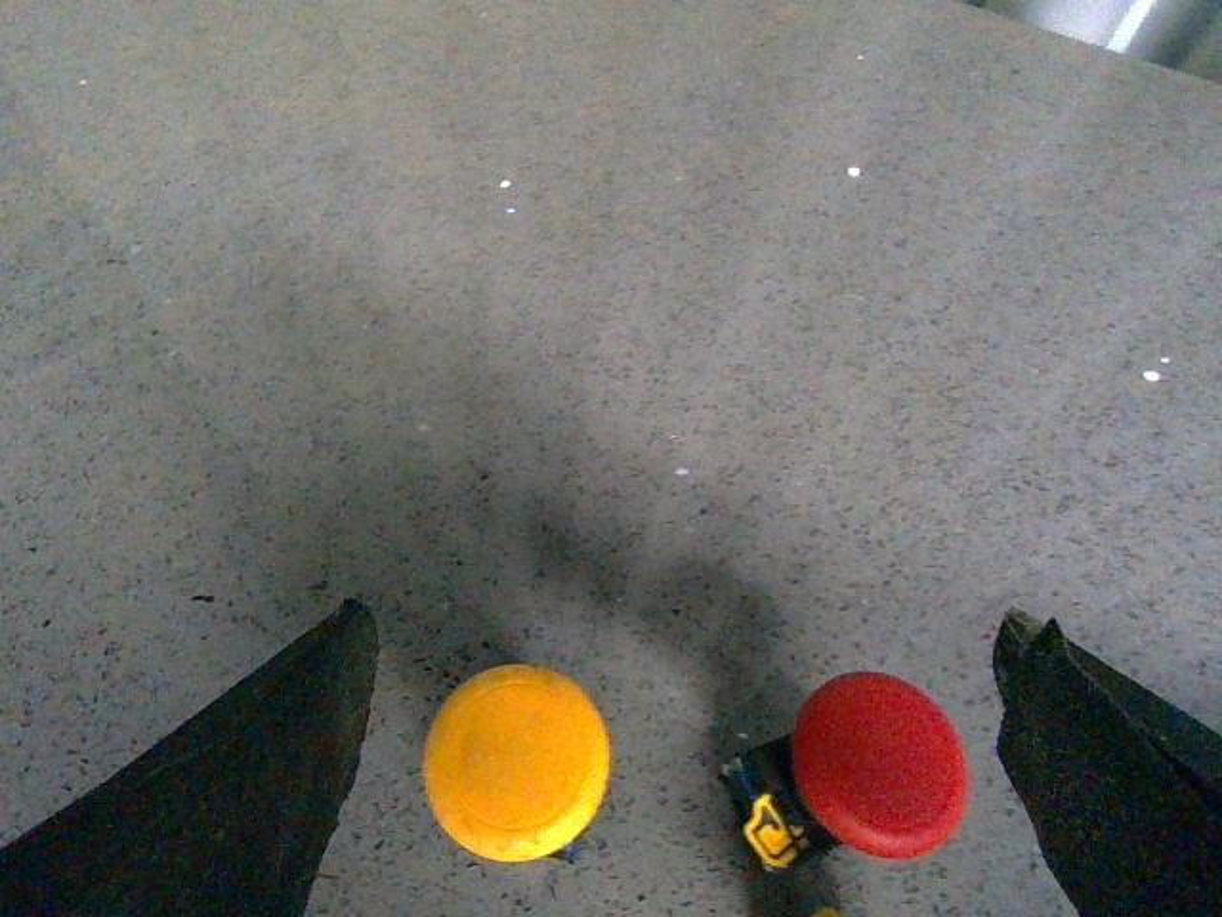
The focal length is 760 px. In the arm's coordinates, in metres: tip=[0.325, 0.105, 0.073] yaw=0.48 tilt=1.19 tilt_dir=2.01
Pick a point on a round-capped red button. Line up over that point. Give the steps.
Round-capped red button: at (879, 763)
Where the gripper would land: (612, 769)
Error right in the picture: about 0.055 m
Error up in the picture: about 0.004 m
Picture right, in the arm's axes = (cos(yaw), sin(yaw)) = (cos(0.48), sin(0.48)) = (0.887, 0.462)
Picture up, in the arm's axes = (-sin(yaw), cos(yaw)) = (-0.462, 0.887)
Move = error right * picture right + error up * picture up = 0.055 * (0.887, 0.462) + 0.004 * (-0.462, 0.887) = (0.047, 0.029) m
New position = tip + move = (0.325, 0.105) + (0.047, 0.029) = (0.372, 0.134) m
Distance to move = sqrt(0.047^2 + 0.029^2) = 0.055 m
Lined up already (within 0.02 m)? 0.055 >= 0.02, so no
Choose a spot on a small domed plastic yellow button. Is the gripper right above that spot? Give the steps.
Small domed plastic yellow button: at (518, 763)
Where the gripper would land: (612, 769)
Error right in the picture: about -0.019 m
Error up in the picture: about 0.000 m
Picture right, in the arm's axes = (cos(yaw), sin(yaw)) = (cos(0.48), sin(0.48)) = (0.887, 0.462)
Picture up, in the arm's axes = (-sin(yaw), cos(yaw)) = (-0.462, 0.887)
Move = error right * picture right + error up * picture up = -0.019 * (0.887, 0.462) + 0.000 * (-0.462, 0.887) = (-0.017, -0.009) m
New position = tip + move = (0.325, 0.105) + (-0.017, -0.009) = (0.308, 0.096) m
Distance to move = sqrt((-0.017)^2 + (-0.009)^2) = 0.019 m
Lined up (within 0.02 m)? 0.019 < 0.02, so yes
